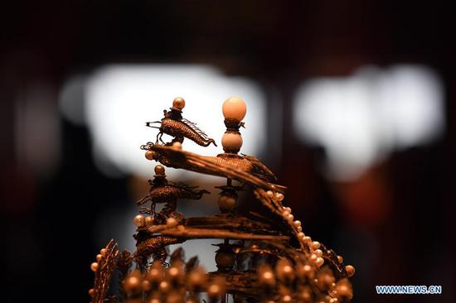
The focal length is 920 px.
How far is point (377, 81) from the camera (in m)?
0.709
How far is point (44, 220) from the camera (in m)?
0.695
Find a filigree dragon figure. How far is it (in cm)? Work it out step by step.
Pixel: (179, 127)
Edge pixels: (147, 122), (215, 146)
Size in the image = √((215 - 147)² + (146 - 122)²) = 72 px
Physical size ≈ 4.2 cm
Depth = focal length × physical size / size in the image = 920 × 4.2 / 72 = 53.7 cm
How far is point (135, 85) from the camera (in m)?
0.697
